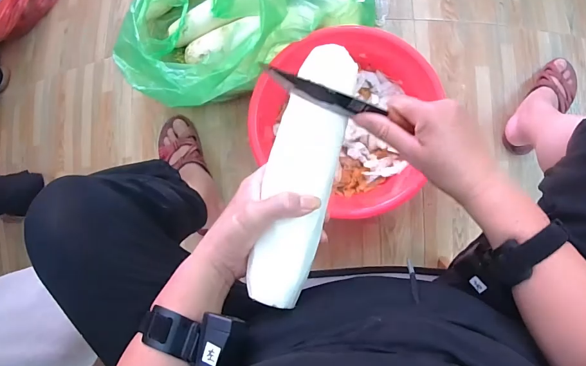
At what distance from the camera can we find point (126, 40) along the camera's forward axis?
1.880 ft

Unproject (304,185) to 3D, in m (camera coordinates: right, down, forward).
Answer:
(0.010, 0.002, 0.348)

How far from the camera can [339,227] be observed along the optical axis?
73.2 cm

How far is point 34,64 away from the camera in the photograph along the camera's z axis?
80.9cm

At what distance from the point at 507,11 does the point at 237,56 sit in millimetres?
563

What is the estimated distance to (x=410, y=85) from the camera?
0.686 metres

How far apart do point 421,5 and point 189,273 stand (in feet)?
2.204

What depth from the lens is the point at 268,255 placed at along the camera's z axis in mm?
323

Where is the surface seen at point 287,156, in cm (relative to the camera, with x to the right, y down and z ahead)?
(-0.6, -2.4, 35.4)

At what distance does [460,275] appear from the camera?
0.347 metres

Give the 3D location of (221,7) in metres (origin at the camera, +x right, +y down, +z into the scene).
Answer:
(-0.131, -0.296, 0.617)

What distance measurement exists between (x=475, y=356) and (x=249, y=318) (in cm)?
19.4

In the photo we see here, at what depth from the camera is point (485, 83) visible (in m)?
0.703

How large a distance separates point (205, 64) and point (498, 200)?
1.522 ft

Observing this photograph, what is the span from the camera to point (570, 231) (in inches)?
11.22

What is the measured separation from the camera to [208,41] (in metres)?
0.689
